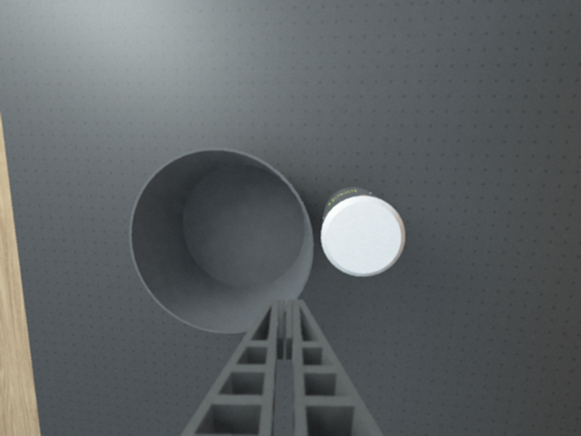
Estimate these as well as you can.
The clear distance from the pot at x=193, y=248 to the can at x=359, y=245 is 0.009 metres.
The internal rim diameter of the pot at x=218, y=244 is 0.179 metres.
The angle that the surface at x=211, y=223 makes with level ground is 0°.
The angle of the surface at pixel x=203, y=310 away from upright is 8°.
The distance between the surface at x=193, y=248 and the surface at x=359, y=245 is 0.232 metres.
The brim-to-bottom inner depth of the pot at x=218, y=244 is 0.085 metres.
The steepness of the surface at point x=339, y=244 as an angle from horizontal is 0°.
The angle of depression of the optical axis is 78°.
